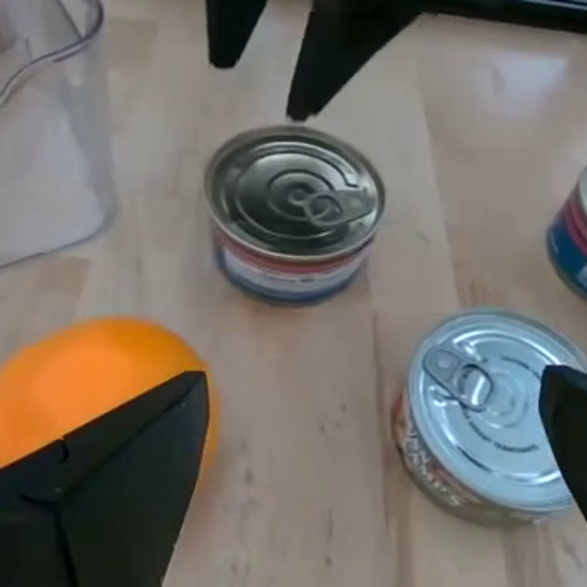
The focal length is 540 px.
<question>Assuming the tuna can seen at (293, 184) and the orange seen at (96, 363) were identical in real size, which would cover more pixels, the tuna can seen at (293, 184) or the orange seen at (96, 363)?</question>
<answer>the orange</answer>
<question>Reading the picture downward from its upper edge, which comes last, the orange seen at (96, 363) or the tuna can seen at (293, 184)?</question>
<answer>the orange</answer>
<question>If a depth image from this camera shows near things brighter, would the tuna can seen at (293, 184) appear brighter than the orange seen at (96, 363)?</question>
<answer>no</answer>
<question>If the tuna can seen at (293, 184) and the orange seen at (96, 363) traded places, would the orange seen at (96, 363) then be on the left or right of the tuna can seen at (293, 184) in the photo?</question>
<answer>right</answer>
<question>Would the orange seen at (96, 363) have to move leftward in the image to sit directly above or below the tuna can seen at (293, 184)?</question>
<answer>no</answer>
